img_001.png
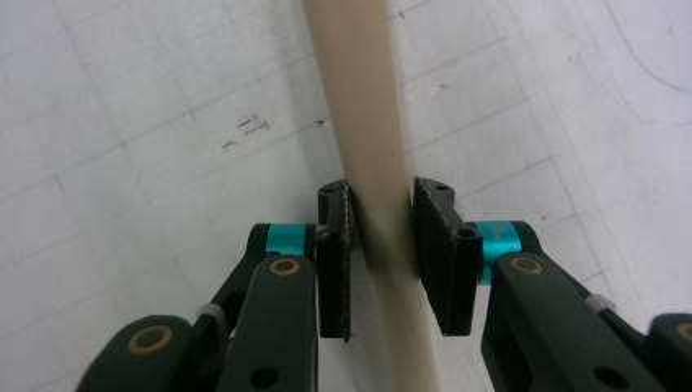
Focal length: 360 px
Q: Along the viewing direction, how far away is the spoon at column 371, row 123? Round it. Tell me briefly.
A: Its depth is about 8 centimetres.
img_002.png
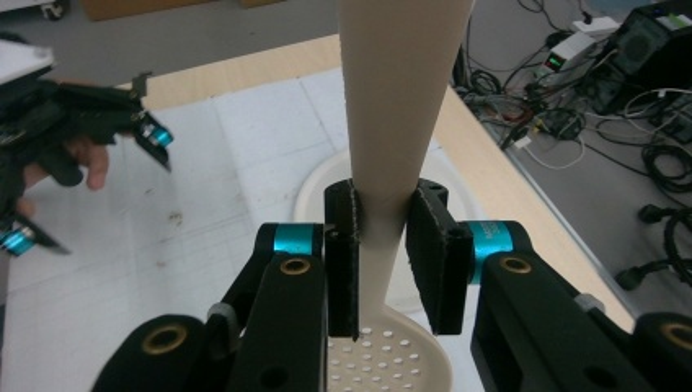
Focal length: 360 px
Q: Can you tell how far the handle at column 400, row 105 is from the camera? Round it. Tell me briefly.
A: 6 centimetres from the camera.
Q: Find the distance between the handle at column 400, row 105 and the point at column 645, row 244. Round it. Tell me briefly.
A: Best guess: 141 centimetres.
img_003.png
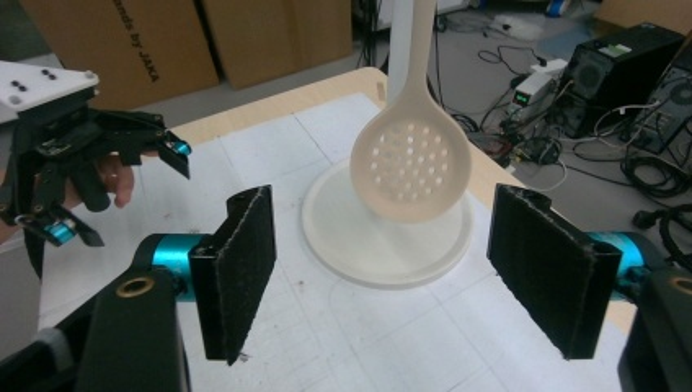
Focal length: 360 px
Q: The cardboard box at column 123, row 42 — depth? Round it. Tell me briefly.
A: Approximately 158 centimetres.
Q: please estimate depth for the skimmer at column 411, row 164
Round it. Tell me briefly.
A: About 32 centimetres from the camera.
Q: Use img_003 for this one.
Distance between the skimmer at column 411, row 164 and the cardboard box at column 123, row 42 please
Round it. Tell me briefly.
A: Somewhere around 177 centimetres.
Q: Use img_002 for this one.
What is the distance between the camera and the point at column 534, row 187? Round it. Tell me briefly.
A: It's roughly 121 centimetres from the lens.
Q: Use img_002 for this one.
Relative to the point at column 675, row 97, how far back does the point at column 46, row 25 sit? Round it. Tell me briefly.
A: 31 centimetres behind.
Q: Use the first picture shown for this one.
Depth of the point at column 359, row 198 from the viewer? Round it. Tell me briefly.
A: Maybe 9 centimetres.
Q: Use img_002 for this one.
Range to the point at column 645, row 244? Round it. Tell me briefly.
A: Its depth is about 111 centimetres.
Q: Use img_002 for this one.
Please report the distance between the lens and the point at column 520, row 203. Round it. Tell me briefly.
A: Estimated at 44 centimetres.
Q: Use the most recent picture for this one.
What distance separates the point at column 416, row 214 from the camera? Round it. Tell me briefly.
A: About 33 centimetres.
